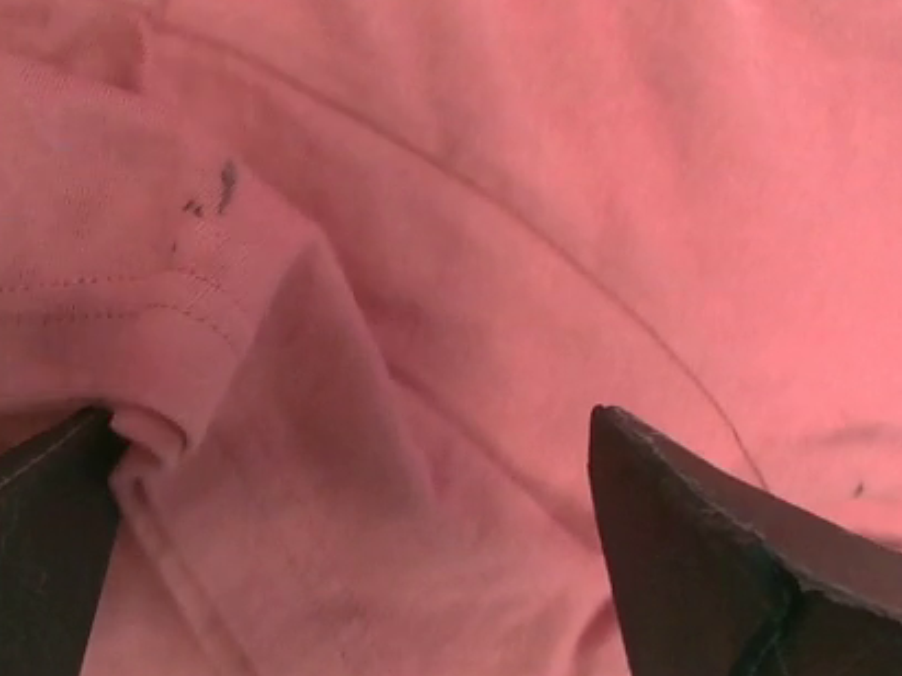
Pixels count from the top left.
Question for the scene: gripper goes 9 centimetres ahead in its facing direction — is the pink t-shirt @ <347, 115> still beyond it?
no
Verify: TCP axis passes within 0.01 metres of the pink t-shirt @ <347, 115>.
no
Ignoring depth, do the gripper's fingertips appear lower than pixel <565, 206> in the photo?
yes
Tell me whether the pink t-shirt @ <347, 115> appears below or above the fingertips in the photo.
above
